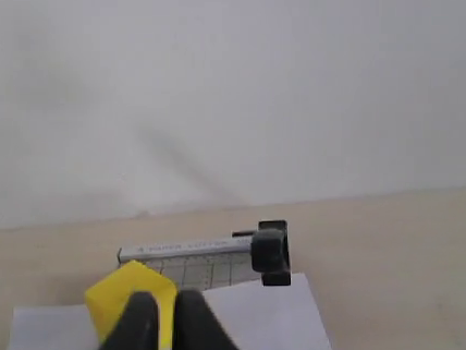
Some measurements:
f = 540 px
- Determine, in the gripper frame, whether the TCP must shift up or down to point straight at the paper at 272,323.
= down
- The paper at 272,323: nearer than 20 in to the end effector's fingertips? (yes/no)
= yes
